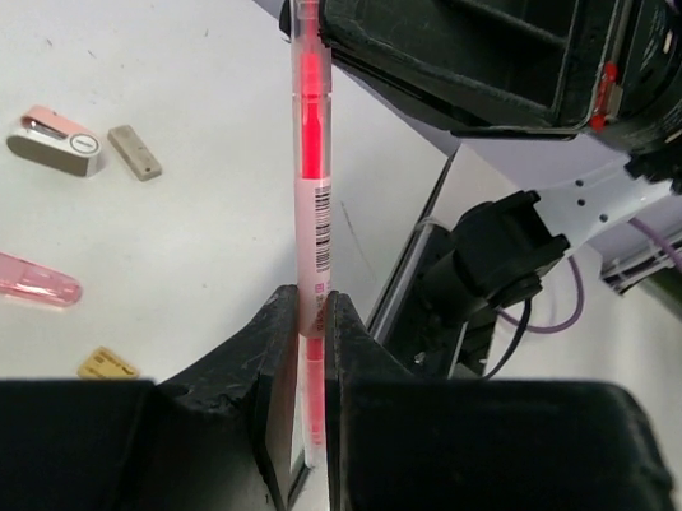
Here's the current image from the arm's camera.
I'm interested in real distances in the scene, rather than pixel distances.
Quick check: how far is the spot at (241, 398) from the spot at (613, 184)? It's about 42.9 cm.
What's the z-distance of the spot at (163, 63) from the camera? The spot at (163, 63) sits about 52.0 cm away.
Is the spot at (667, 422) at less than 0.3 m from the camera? Nope.
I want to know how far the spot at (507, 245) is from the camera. That's 41.2 cm.
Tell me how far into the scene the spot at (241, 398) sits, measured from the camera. 6.8 cm from the camera.
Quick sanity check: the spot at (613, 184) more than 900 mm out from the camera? Nope.
